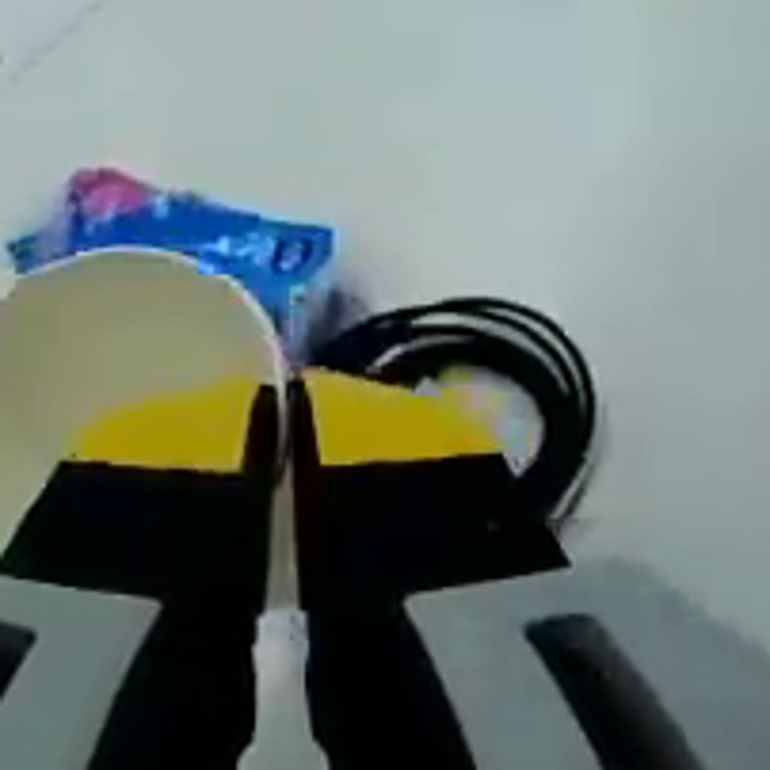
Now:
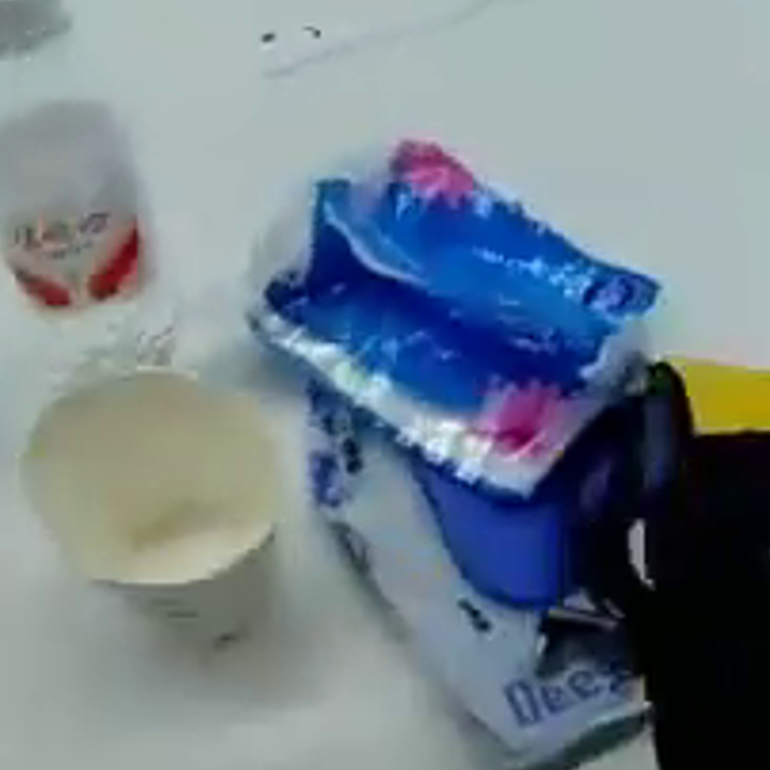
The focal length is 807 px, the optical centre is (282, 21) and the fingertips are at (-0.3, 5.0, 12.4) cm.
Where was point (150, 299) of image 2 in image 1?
out of view
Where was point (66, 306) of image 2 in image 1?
out of view
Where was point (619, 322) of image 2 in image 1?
[301, 286]
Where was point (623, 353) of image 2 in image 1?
[307, 324]
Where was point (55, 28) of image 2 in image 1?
out of view
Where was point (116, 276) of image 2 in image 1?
out of view
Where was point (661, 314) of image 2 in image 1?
[340, 266]
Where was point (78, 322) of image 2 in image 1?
out of view
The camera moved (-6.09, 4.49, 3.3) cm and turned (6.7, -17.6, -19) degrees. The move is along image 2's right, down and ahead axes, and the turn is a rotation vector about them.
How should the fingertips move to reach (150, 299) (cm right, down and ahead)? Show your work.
Match in image 1: out of view, so can't triangulate
Estimated depth ≈ 27.4 cm
Right of the camera ≈ -4.7 cm
Down from the camera ≈ 9.9 cm
From the fingertips = (right, down, depth) - fingertips = (-4.7, 9.9, 27.4) - (-0.3, 5.0, 12.4) = (-4.4, 4.9, 15.0) cm
Is that point where the fingertips would close? no
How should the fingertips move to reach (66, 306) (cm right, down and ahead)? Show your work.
Match in image 1: out of view, so can't triangulate
Estimated depth ≈ 25.8 cm
Right of the camera ≈ -7.4 cm
Down from the camera ≈ 9.8 cm
From the fingertips = (right, down, depth) - fingertips = (-7.4, 9.8, 25.8) - (-0.3, 5.0, 12.4) = (-7.1, 4.8, 13.4) cm
Is that point where the fingertips would close? no
